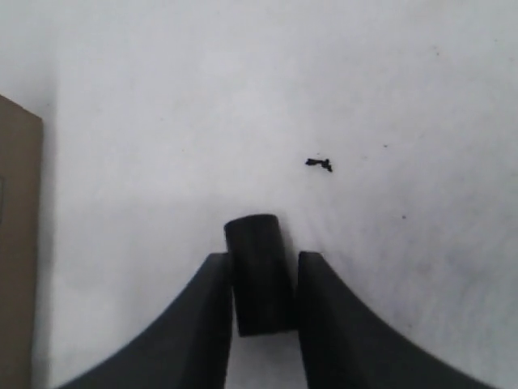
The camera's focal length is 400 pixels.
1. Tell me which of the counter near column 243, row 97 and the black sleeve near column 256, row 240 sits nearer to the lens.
black sleeve
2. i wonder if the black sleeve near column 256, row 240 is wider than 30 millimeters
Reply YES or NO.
NO.
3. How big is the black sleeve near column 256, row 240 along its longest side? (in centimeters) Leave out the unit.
3.1
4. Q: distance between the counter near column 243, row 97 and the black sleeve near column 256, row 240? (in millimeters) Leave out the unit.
62
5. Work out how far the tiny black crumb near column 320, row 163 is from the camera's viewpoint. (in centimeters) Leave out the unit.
13.2
